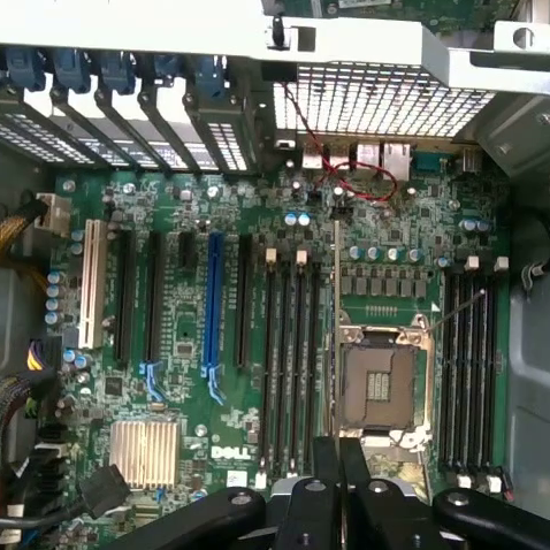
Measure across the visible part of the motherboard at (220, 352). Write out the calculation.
Physical span ≈ 30.8 cm
Endpoints: (62, 362), (507, 336)
Span in pixels = √((507 - 62)² + (362 - 336)²) = 446 px
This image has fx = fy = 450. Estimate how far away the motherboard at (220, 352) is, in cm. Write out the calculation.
Distance from the camera = focal length × physical span / span in pixels = 450 × 30.8 / 446 = 31.1 cm
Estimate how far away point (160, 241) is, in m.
0.310
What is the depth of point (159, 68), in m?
0.201
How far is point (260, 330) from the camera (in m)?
0.316
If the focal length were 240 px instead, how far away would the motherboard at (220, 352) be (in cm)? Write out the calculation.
Distance from the camera = focal length × physical span / span in pixels = 240 × 30.8 / 446 = 16.6 cm
